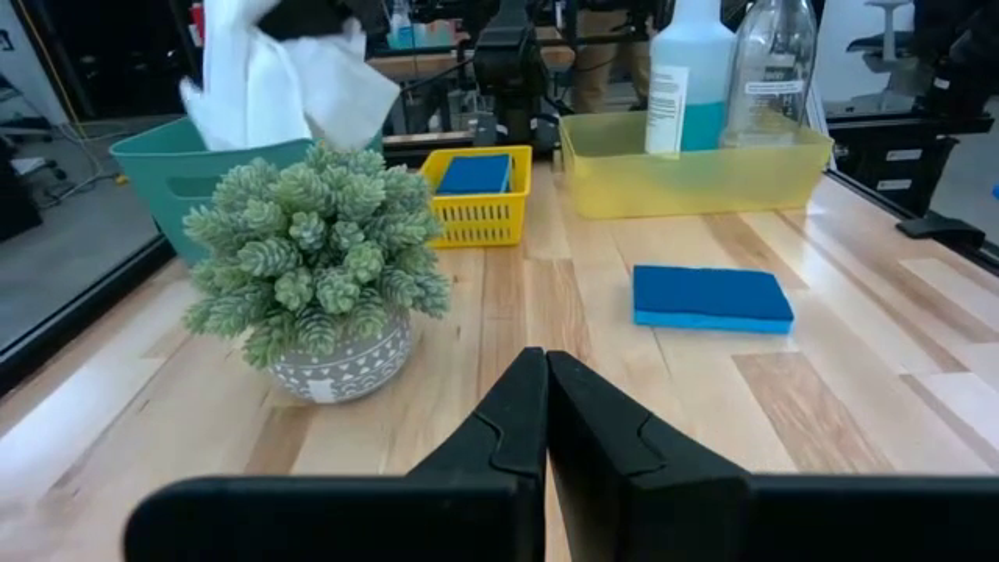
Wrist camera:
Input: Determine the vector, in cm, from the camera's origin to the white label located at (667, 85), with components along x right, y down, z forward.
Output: (17.8, -21.7, 54.5)
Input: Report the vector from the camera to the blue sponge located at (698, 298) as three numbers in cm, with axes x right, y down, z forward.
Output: (14.0, 0.9, 36.1)
